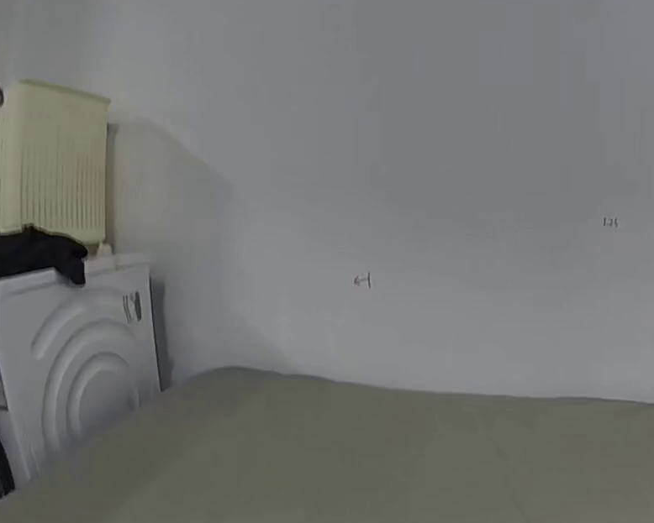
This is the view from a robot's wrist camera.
Seen from the camera, the spot at (366, 36) lies at a depth of 1232 mm.
The depth of the spot at (635, 359) minus the depth of the spot at (94, 505) comes out to 452 mm.
The vector from the spot at (366, 36) to the spot at (94, 505) has a length of 1234 mm.
Measured in 3D, the distance from the spot at (566, 93) to the spot at (276, 264) is 897 mm.
Relative to the camera, the spot at (624, 256) sits at a depth of 1070 mm.
